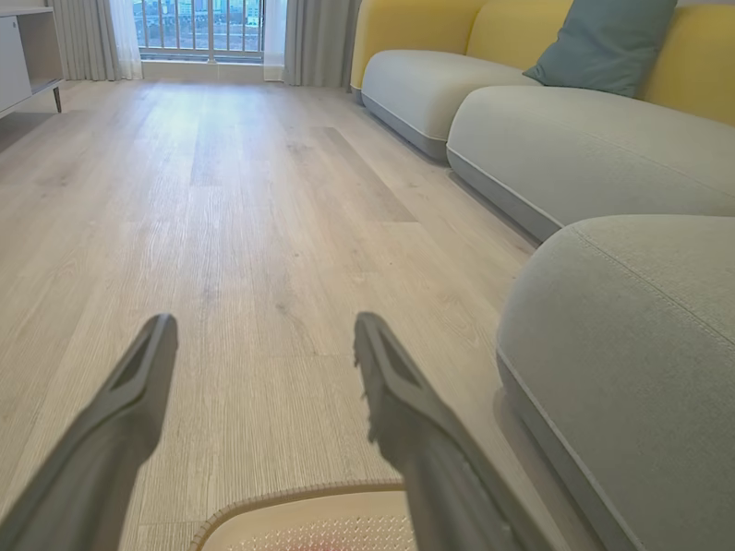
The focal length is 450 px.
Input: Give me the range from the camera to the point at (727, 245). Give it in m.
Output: about 0.575 m
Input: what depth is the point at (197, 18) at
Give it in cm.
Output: about 326.0 cm
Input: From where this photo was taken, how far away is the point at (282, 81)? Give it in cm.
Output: about 355.4 cm
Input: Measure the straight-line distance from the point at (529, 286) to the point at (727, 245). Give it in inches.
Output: about 8.5 in
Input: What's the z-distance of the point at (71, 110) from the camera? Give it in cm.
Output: about 219.5 cm
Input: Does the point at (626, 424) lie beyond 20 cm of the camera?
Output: yep
